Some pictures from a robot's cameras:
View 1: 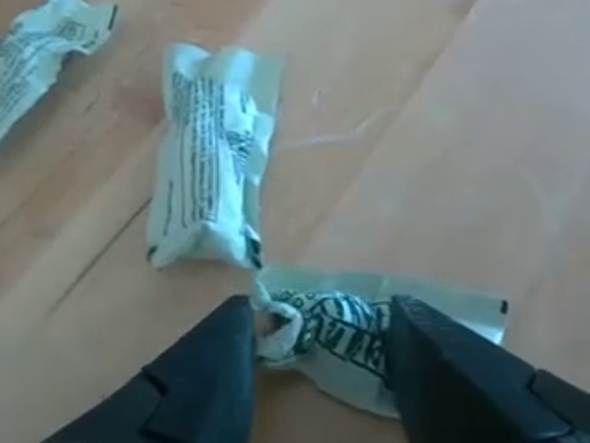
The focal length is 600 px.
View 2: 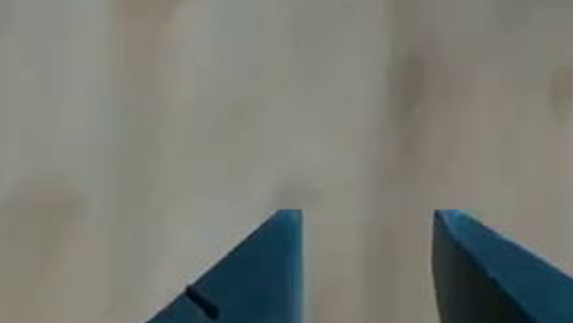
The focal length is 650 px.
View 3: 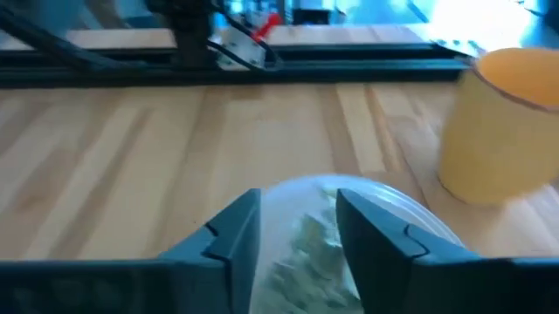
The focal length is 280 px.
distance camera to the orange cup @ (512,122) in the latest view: 6.5 inches
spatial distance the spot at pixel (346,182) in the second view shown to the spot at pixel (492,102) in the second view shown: 2.9 inches
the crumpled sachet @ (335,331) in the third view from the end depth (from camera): 4.2 inches
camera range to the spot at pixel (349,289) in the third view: 4.5 inches
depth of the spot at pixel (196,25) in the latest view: 12.6 inches
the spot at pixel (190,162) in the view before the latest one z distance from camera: 11.6 inches
